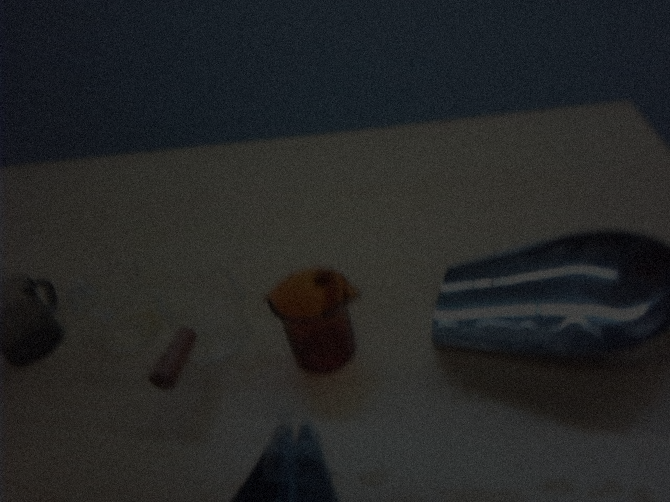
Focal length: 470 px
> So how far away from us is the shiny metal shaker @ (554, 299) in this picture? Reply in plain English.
0.352 metres.
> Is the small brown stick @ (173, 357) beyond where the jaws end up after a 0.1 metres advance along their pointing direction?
Yes
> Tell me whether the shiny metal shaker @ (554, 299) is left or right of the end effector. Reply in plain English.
It's right for the shiny metal shaker @ (554, 299).
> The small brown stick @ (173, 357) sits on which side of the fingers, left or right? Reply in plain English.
Left!
